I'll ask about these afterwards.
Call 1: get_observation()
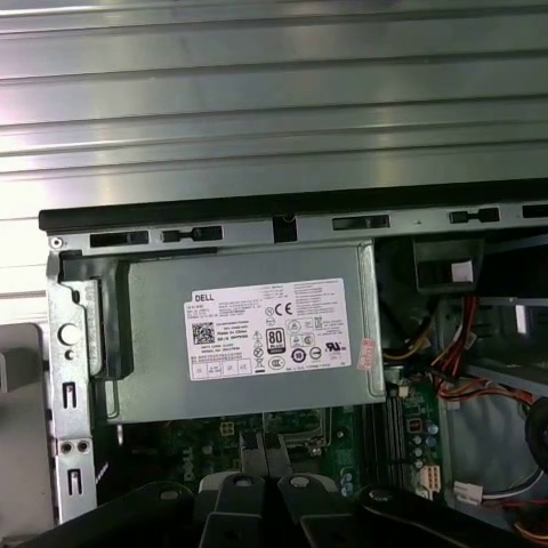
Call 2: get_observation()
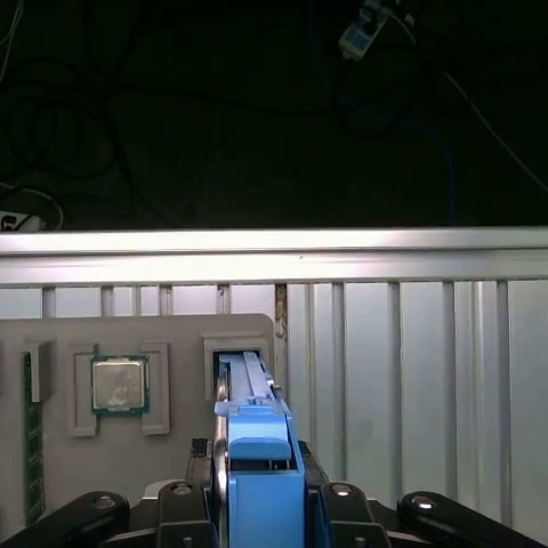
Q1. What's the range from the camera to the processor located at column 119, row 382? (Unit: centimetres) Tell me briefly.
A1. That's 28.8 cm.

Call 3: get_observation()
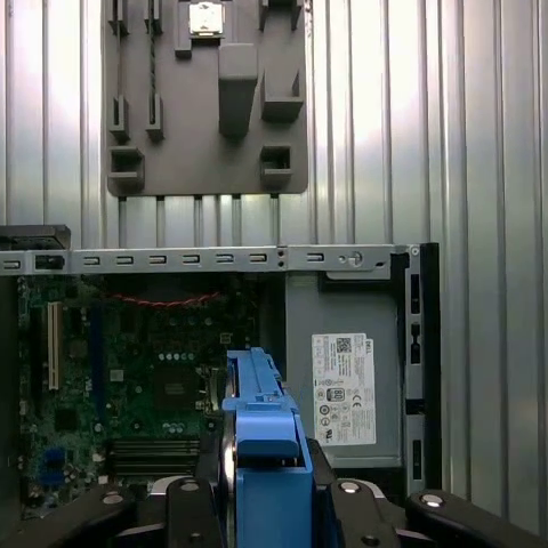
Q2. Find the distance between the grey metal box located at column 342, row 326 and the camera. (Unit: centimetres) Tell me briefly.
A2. Its depth is about 31.1 cm.

